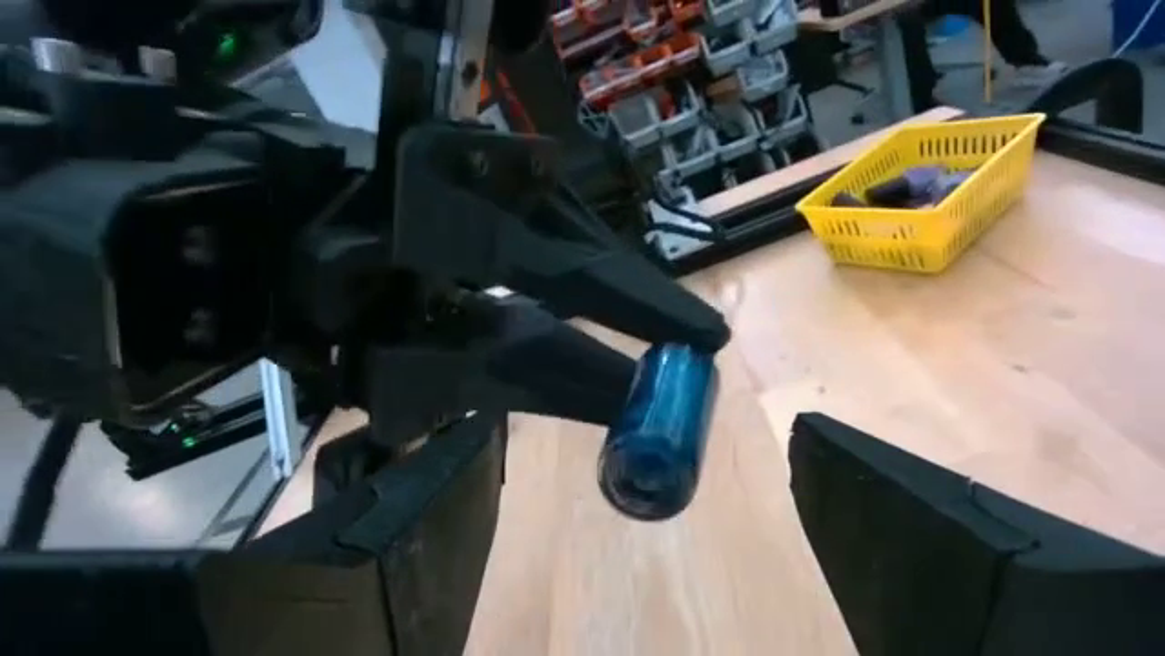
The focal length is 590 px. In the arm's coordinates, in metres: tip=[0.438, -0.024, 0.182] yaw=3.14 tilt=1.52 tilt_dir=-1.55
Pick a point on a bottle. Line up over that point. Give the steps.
Bottle: at (654, 427)
Where the gripper would land: (642, 429)
Offset right in the picture: about 0.003 m
Offset up in the picture: about -0.005 m
Picture right, in the arm's axes = (cos(yaw), sin(yaw)) = (cos(3.14), sin(3.14)) = (-1.000, 0.002)
Picture up, in the arm's axes = (-sin(yaw), cos(yaw)) = (-0.002, -1.000)
Move = offset right * picture right + offset up * picture up = 0.003 * (-1.000, 0.002) + (-0.005) * (-0.002, -1.000) = (-0.003, 0.005) m
Target = tip + move = (0.438, -0.024) + (-0.003, 0.005) = (0.435, -0.019) m
Length of the move = sqrt((-0.003)^2 + 0.005^2) = 0.006 m
Lined up already (within 0.02 m)? 0.006 < 0.02, so yes
